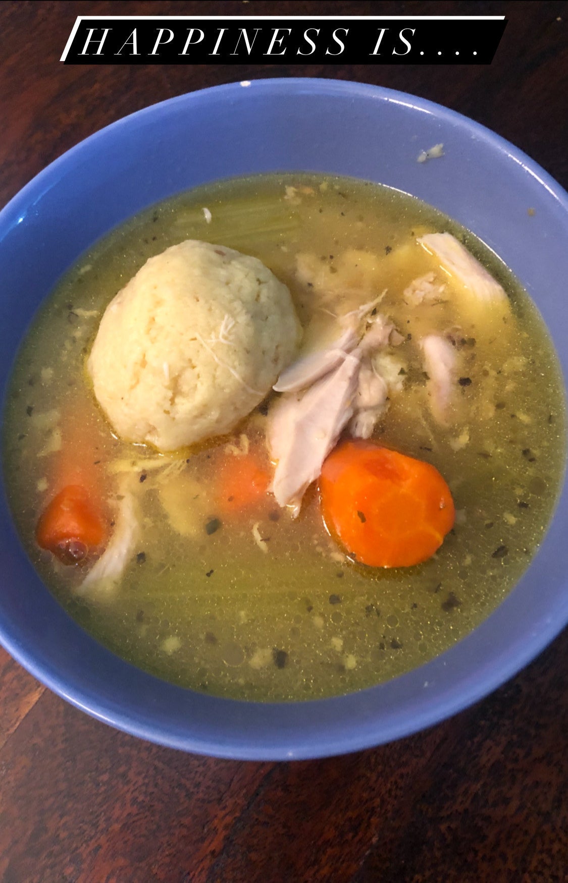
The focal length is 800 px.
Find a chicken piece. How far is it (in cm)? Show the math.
Position in the image: (309, 431)
Endpoints: (277, 501), (348, 353)
Apparent size = sqrt((348 - 277)**2 + (501 - 353)**2) = 164 px
Real size ~ 4.0 cm
Depth = focal length * real size / apparent size = 800 * 4.0 / 164 = 19.5 cm
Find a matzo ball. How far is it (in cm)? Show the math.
Position in the image: (191, 345)
Endpoints: (111, 423), (268, 269)
Apparent size = sqrt((268 - 111)**2 + (423 - 269)**2) = 220 px
Real size ~ 5.1 cm
Depth = focal length * real size / apparent size = 800 * 5.1 / 220 = 18.5 cm
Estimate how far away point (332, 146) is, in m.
0.212
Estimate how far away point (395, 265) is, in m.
0.214
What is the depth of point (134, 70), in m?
0.239
